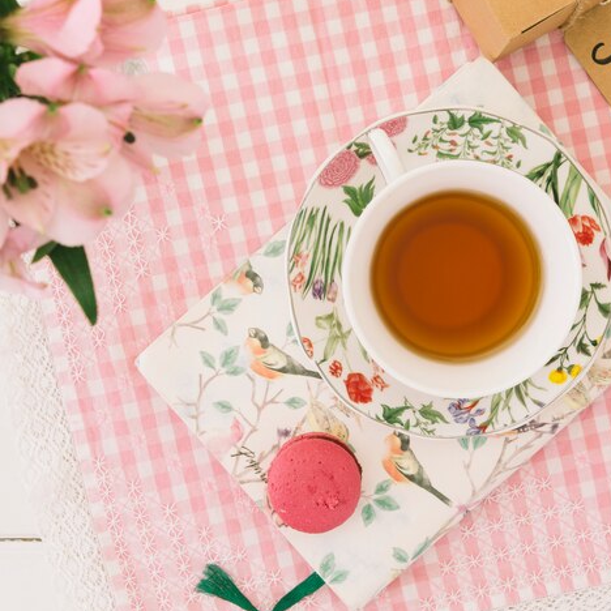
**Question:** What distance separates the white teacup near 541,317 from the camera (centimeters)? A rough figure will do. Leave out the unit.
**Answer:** 56

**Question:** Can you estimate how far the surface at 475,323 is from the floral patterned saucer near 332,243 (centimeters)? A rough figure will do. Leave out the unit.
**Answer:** 8

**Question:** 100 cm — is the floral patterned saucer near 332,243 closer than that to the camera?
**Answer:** Yes.

